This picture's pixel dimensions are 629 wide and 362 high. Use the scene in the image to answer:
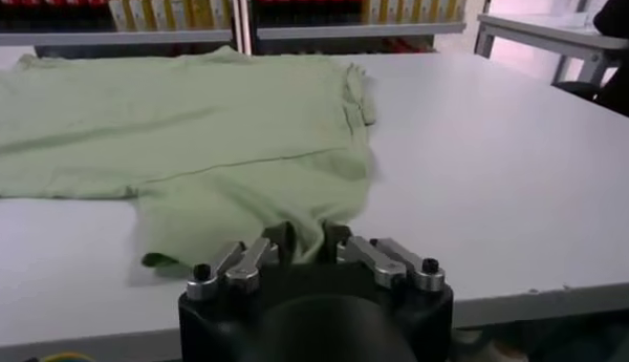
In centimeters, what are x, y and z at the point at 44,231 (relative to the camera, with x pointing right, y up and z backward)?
(-19.2, -3.6, -24.7)

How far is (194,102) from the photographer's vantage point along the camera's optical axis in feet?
1.447

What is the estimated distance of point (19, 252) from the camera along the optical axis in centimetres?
23.0

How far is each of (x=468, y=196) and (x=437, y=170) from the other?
44 millimetres

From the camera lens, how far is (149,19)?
1327 millimetres

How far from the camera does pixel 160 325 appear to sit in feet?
0.609

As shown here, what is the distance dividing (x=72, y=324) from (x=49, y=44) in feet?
5.033

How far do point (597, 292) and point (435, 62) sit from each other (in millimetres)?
525

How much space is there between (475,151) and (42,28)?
1614mm

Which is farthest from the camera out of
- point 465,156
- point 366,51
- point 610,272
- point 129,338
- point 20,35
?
point 366,51

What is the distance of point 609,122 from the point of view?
1.380 feet

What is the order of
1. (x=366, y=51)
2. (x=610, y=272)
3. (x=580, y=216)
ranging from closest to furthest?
(x=610, y=272), (x=580, y=216), (x=366, y=51)

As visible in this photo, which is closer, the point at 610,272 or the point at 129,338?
the point at 129,338

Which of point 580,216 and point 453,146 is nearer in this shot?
point 580,216

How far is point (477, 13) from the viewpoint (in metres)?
1.416

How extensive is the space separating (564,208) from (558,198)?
1.3cm

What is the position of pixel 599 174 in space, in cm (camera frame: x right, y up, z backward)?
(26.9, 0.6, -32.3)

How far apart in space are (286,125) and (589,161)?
12.32 inches

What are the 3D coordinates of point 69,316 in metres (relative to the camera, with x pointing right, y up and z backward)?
(-0.135, -0.074, -0.191)

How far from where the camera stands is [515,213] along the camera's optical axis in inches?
10.87

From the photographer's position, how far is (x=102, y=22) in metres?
1.325

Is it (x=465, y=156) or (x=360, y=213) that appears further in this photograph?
(x=465, y=156)

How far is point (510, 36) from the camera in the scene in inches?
48.52
